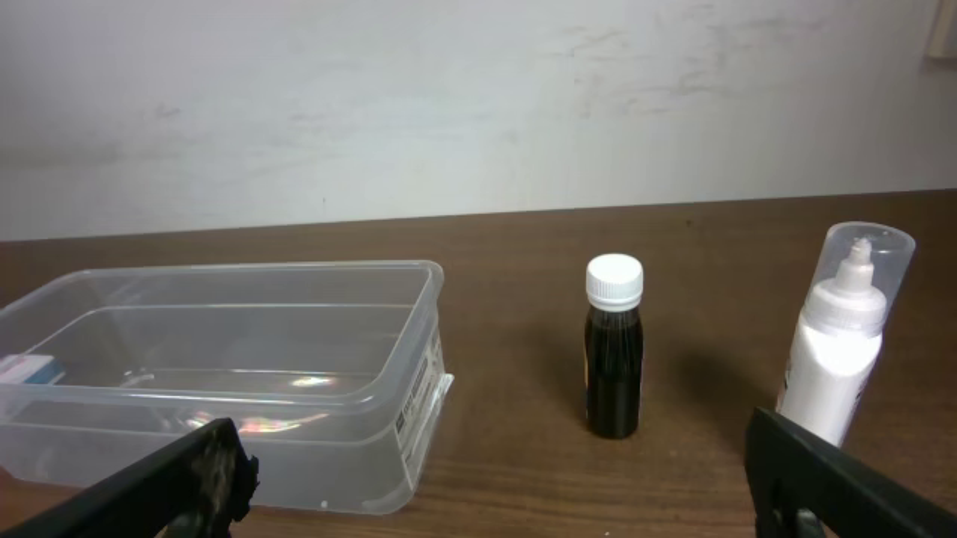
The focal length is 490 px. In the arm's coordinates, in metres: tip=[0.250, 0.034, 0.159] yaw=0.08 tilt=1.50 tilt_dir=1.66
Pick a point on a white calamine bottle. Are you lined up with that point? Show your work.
White calamine bottle: at (869, 248)
Spot straight below the gripper: below the picture
Gap right in the picture ≈ 0.158 m
Gap up in the picture ≈ 0.111 m
Picture right, in the arm's axes = (cos(yaw), sin(yaw)) = (cos(0.08), sin(0.08)) = (0.997, 0.080)
Picture up, in the arm's axes = (-sin(yaw), cos(yaw)) = (-0.080, 0.997)
Move = gap right × picture right + gap up × picture up = 0.158 × (0.997, 0.080) + 0.111 × (-0.080, 0.997) = (0.149, 0.123) m
Target = tip + move = (0.250, 0.034) + (0.149, 0.123) = (0.399, 0.157) m
Length of the move = √(0.149² + 0.123²) = 0.193 m
Lined up (within 0.02 m)? 0.193 ≥ 0.02, so no
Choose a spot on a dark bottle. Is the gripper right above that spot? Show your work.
Dark bottle: at (616, 275)
Spot straight below the gripper: below the picture
Gap right in the picture ≈ 0.068 m
Gap up in the picture ≈ 0.157 m
Picture right, in the arm's axes = (cos(yaw), sin(yaw)) = (cos(0.08), sin(0.08)) = (0.997, 0.080)
Picture up, in the arm's axes = (-sin(yaw), cos(yaw)) = (-0.080, 0.997)
Move = gap right × picture right + gap up × picture up = 0.068 × (0.997, 0.080) + 0.157 × (-0.080, 0.997) = (0.055, 0.162) m
Target = tip + move = (0.250, 0.034) + (0.055, 0.162) = (0.305, 0.196) m
Length of the move = √(0.055² + 0.162²) = 0.171 m
Lined up (within 0.02 m)? 0.171 ≥ 0.02, so no
